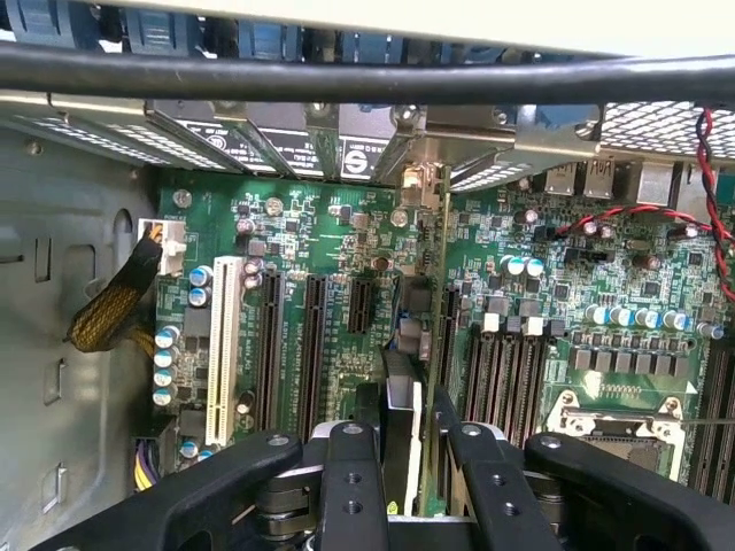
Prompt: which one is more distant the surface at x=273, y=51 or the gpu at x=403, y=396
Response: The gpu at x=403, y=396

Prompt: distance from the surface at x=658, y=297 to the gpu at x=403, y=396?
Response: About 0.162 m

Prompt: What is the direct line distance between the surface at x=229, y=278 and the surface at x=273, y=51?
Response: About 0.130 m

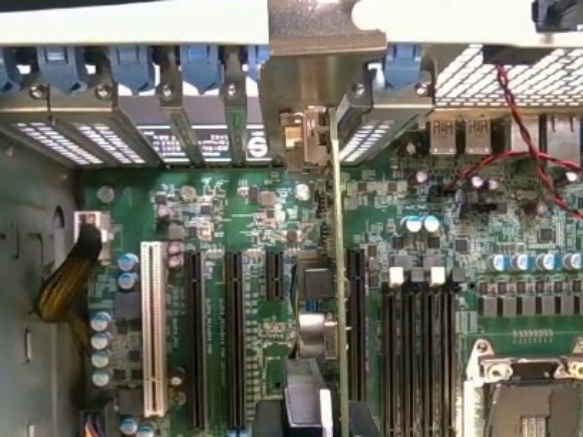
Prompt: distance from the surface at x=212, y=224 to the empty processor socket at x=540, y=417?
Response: About 0.200 m

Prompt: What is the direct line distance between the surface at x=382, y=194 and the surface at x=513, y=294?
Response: About 0.087 m

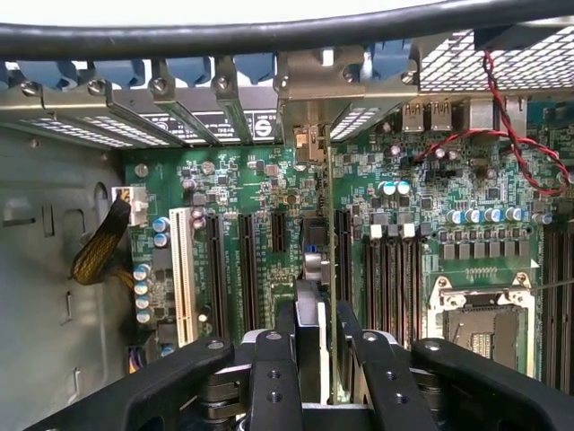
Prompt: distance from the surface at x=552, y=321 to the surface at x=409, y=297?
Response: About 0.102 m

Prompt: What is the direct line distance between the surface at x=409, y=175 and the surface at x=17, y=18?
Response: About 0.208 m

